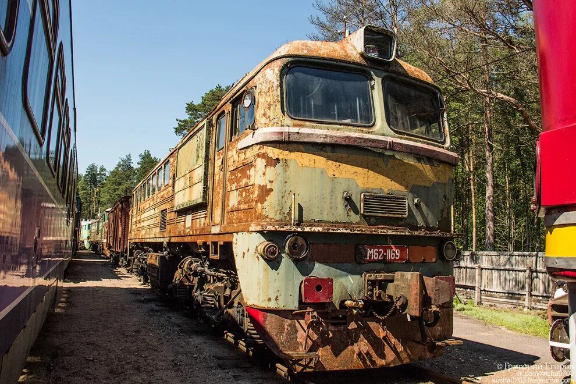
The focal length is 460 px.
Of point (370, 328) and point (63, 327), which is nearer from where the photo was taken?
point (370, 328)

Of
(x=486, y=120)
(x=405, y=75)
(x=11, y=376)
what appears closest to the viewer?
(x=11, y=376)

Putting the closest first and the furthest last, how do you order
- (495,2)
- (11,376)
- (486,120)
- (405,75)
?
1. (11,376)
2. (405,75)
3. (495,2)
4. (486,120)

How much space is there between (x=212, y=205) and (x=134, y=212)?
11334mm

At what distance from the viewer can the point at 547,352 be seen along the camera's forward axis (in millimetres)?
7164

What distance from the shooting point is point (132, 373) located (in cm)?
525

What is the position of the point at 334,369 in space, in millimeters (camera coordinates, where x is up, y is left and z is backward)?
(-1704, -449, -4410)

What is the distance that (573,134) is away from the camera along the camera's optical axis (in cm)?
261

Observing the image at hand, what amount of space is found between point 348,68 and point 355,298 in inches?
99.4

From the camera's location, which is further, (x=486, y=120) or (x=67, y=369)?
(x=486, y=120)

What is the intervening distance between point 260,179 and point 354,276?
1398mm

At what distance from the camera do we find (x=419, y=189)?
5.27 m

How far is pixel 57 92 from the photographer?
4.86 m

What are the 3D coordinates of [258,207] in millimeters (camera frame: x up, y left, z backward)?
(-157, 306, -4691)

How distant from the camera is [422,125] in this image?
571 centimetres

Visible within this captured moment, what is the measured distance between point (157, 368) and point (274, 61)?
3.83m

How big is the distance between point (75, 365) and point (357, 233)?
3767 millimetres

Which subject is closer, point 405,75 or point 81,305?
point 405,75

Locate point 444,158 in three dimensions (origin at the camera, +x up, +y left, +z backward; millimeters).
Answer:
(405, -1898, -5566)

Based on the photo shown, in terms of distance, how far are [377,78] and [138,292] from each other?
33.4 feet

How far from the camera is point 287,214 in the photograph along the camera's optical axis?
4.59 metres

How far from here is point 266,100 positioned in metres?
4.93

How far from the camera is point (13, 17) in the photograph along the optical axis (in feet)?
7.16
